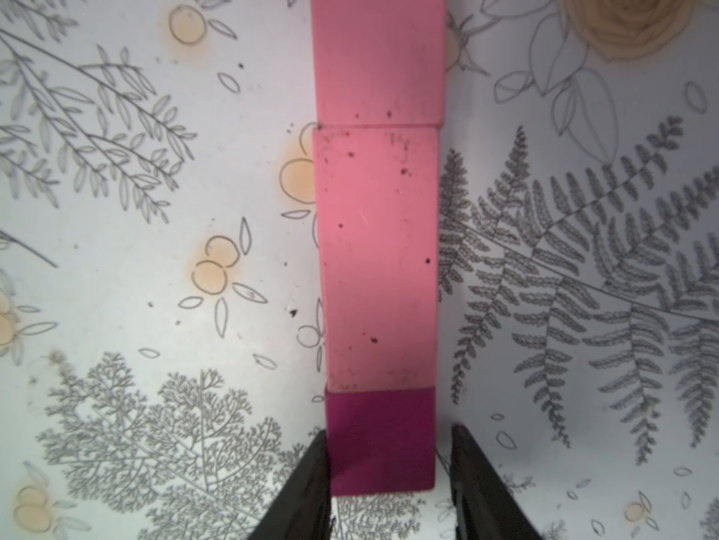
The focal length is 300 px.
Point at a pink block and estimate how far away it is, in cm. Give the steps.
Location: (383, 312)
Edge pixels: (376, 128), (376, 390)
Span in pixels = 390 - 128 = 262 px
Physical span ≈ 6.0 cm
Depth = focal length · physical span / span in pixels = 300 · 6.0 / 262 = 6.9 cm
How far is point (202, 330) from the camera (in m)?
0.090
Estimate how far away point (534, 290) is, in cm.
9.3
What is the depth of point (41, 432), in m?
0.092
